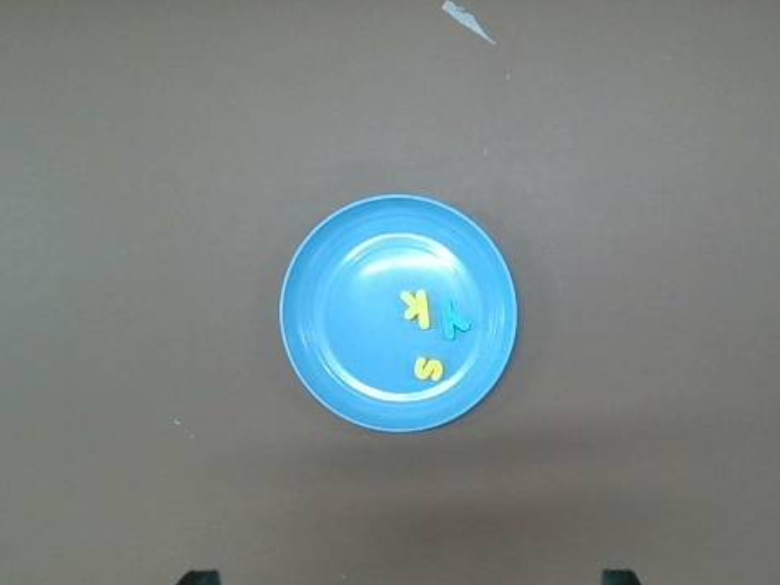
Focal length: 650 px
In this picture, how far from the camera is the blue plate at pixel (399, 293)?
About 21.7 in.
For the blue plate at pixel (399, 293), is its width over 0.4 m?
No.
